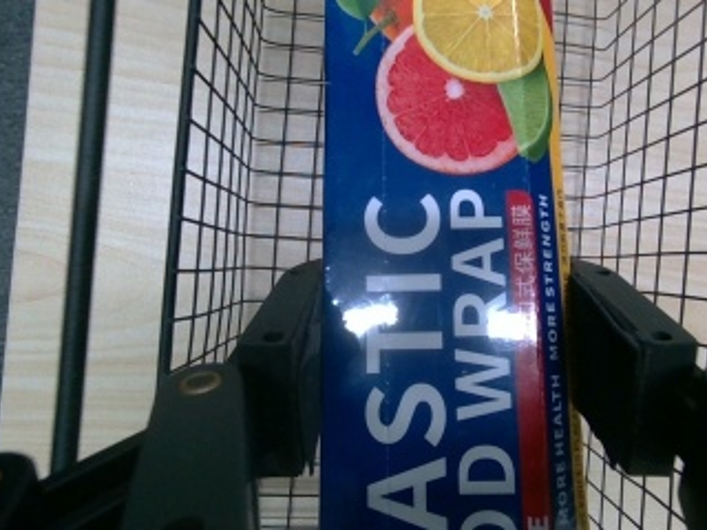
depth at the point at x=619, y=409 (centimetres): 7.1
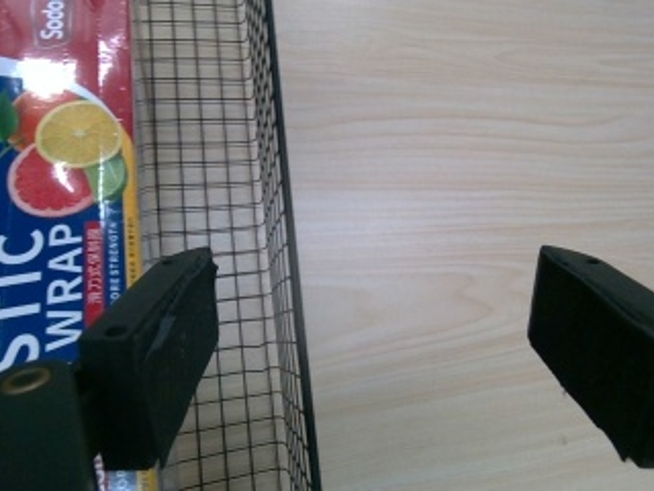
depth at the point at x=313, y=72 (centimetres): 28.4
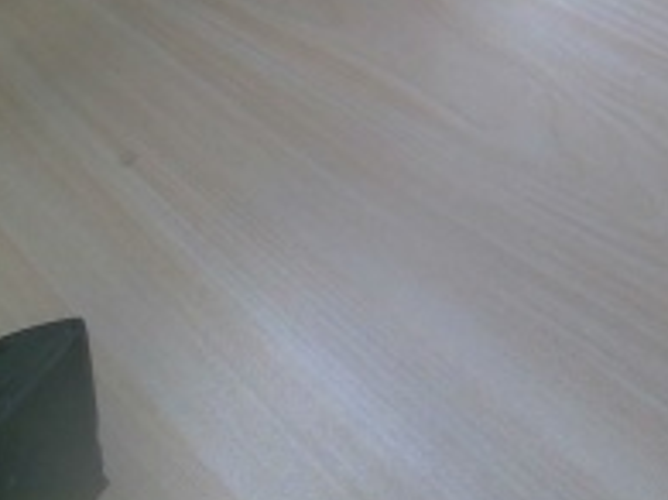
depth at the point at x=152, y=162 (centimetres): 23.4
